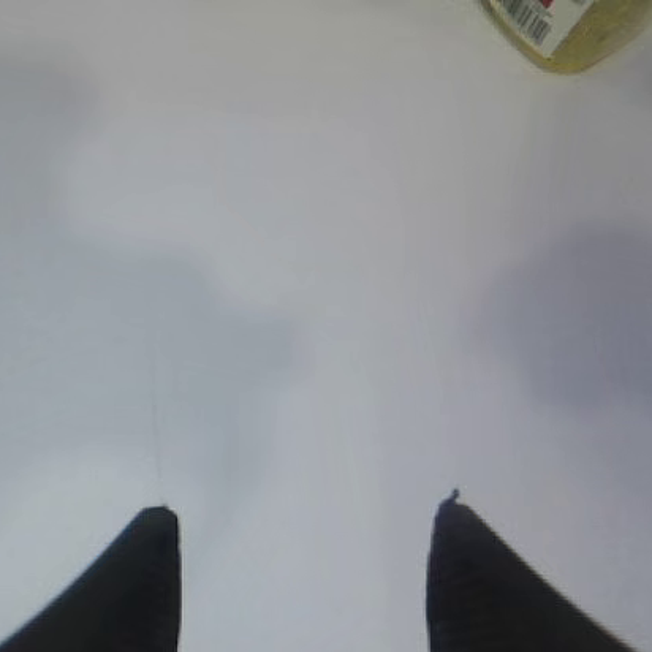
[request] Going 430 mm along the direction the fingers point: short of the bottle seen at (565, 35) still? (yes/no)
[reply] No
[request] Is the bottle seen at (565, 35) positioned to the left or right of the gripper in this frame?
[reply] Right
